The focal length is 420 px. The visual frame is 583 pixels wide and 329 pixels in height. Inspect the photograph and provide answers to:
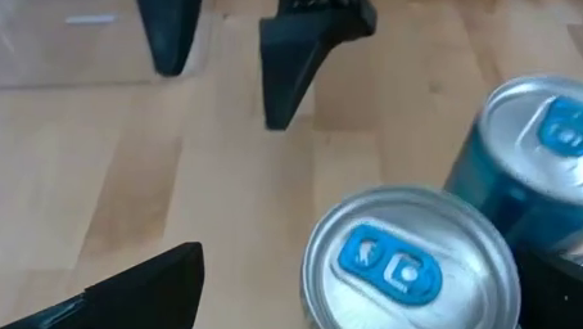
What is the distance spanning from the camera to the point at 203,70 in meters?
0.352

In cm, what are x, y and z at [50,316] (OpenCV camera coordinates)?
(-3.9, 2.5, 6.6)

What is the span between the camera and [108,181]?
0.283m

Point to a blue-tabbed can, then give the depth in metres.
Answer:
(411, 283), 0.098 metres

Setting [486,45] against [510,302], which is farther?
[486,45]

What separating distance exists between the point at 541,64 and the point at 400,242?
32.6cm

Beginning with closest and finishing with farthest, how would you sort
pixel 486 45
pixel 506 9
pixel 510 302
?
pixel 510 302 < pixel 486 45 < pixel 506 9

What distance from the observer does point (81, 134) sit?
0.310 metres

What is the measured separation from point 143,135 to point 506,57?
0.306 m

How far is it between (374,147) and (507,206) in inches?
7.05

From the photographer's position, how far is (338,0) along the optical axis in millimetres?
232

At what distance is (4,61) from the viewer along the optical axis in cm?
36.1

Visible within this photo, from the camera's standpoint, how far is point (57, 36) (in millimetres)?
382

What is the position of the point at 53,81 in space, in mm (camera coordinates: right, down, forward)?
(-192, -66, 345)

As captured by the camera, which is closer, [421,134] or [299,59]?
[299,59]

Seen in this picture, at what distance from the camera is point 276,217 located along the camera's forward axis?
10.34 inches

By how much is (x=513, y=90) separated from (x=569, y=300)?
0.257ft

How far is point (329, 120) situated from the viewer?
0.315m
